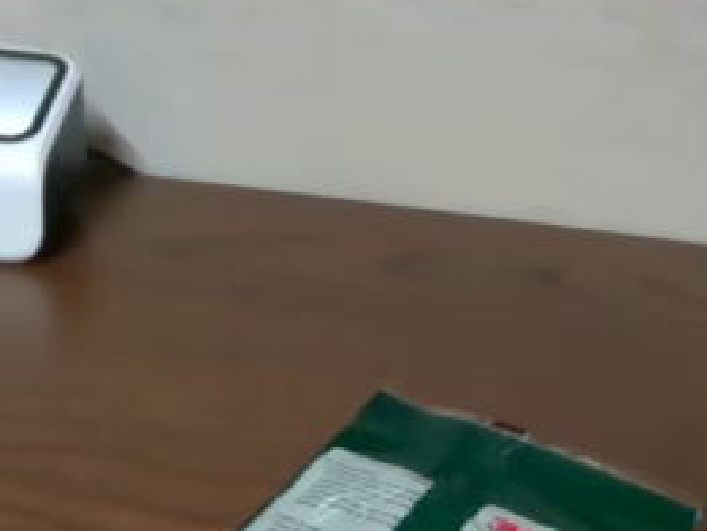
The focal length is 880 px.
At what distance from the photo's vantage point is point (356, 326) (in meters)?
0.473

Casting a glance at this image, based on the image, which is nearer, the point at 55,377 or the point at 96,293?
the point at 55,377

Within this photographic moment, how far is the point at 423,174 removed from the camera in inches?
24.27

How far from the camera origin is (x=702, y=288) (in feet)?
1.823

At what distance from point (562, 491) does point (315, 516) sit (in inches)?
3.54

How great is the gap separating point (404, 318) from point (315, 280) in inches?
2.42

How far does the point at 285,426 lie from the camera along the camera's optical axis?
390mm

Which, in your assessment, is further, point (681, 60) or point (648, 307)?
point (681, 60)

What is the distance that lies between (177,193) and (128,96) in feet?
0.242

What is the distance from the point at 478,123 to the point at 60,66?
0.869 feet

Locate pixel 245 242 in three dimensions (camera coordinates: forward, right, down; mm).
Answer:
(549, -66, -13)

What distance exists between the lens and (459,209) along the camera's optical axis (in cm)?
62.5

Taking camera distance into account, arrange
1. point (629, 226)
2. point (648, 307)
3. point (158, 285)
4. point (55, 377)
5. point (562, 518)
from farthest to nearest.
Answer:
1. point (629, 226)
2. point (648, 307)
3. point (158, 285)
4. point (55, 377)
5. point (562, 518)

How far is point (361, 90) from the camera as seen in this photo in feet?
1.950

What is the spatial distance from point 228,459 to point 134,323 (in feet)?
0.390

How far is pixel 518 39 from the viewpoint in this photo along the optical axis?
57.1 cm

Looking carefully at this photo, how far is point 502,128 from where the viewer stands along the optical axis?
0.596 meters

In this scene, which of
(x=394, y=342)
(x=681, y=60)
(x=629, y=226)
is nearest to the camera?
(x=394, y=342)

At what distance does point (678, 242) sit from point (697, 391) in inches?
7.62

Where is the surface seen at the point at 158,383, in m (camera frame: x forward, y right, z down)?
(0.411, -0.091, 0.056)

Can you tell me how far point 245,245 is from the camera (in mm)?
549

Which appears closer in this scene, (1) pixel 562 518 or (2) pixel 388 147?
(1) pixel 562 518

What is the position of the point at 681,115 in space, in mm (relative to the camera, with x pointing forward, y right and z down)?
(582, 216, -98)
